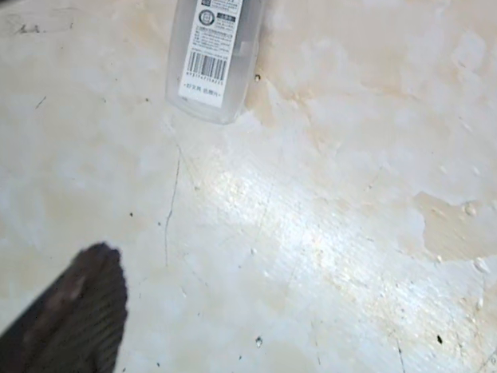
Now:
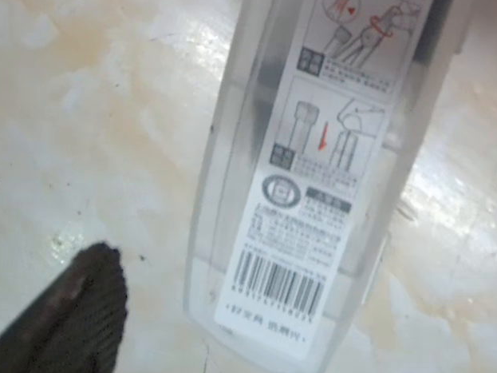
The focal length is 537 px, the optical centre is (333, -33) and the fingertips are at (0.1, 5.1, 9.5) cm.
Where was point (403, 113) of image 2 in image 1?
out of view
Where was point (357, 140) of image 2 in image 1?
out of view
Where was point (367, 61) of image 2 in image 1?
out of view
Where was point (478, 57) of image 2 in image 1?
out of view
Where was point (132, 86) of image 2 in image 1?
[145, 3]
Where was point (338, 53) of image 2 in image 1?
out of view
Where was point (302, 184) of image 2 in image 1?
[215, 11]
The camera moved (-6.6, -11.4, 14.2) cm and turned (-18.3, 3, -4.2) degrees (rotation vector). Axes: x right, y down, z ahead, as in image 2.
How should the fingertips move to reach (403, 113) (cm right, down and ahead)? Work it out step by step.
In image 1: out of view, so can't triangulate
Depth by eye ≈ 11.7 cm
Right of the camera ≈ 1.5 cm
Down from the camera ≈ 2.9 cm
Offset = (right, down, depth) - fingertips = (1.5, 2.9, 11.7) - (0.1, 5.1, 9.5) = (1.4, -2.2, 2.2) cm
If I closed now, would that point be between the fingertips? no
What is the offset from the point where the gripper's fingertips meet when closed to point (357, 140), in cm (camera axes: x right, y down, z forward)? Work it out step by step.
In image 1: out of view, so can't triangulate
Depth by eye ≈ 11.7 cm
Right of the camera ≈ 0.5 cm
Down from the camera ≈ 3.5 cm
Offset = (right, down, depth) - fingertips = (0.5, 3.5, 11.7) - (0.1, 5.1, 9.5) = (0.4, -1.6, 2.2) cm
If I closed now, would that point be between the fingertips? no
